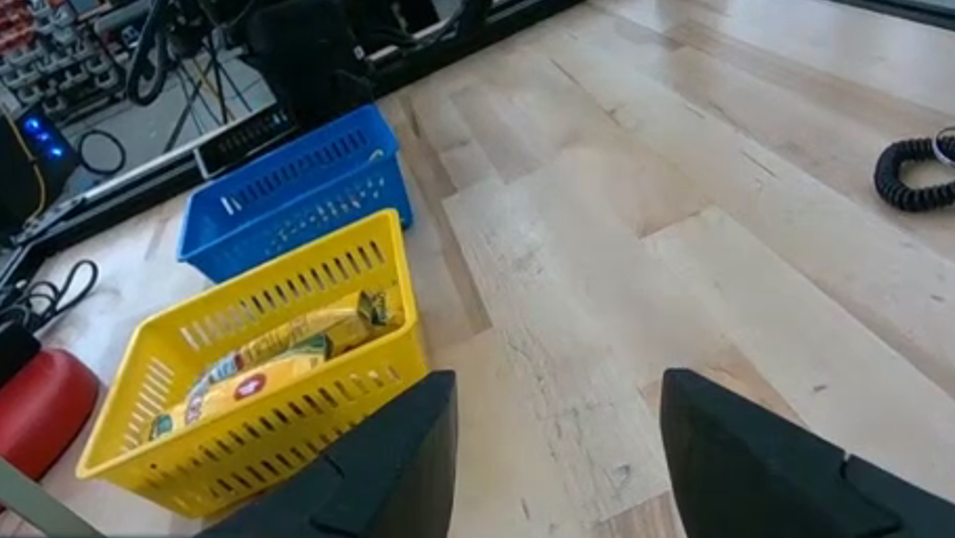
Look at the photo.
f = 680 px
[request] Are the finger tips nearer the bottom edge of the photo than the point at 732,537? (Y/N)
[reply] N.
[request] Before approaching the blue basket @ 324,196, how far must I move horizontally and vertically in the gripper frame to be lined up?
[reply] 0.121 meters left and 0.042 meters down.
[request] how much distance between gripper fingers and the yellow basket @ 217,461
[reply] 0.231 meters.
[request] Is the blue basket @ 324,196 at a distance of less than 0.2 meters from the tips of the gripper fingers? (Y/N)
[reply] N.
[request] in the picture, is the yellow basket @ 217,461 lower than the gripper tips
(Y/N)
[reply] Y.
